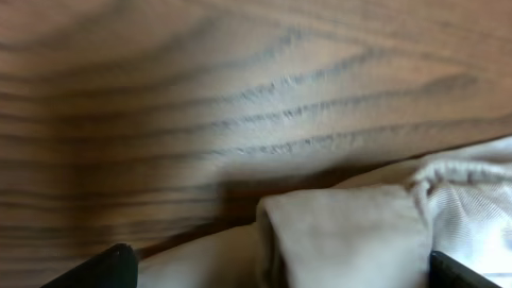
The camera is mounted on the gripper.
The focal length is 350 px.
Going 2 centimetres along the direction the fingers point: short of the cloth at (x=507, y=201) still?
yes

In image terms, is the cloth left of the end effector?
no

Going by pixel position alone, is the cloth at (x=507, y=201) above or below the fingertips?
above

